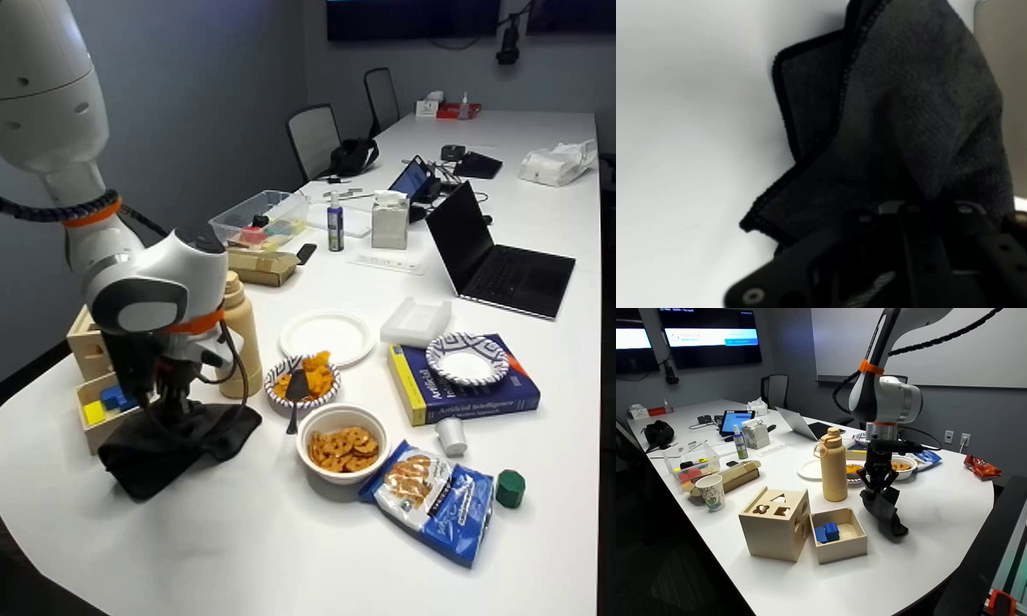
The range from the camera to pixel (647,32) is 21.9 centimeters.
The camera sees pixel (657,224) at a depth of 22.5 centimeters.
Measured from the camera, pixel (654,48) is 22.0 centimeters away.
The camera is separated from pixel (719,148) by 22.7 centimeters.
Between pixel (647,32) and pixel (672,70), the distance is 2.6 centimeters.
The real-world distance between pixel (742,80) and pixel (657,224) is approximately 10.6 centimeters.
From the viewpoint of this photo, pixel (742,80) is 22.6 centimeters away.
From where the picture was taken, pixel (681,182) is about 22.5 centimeters away.
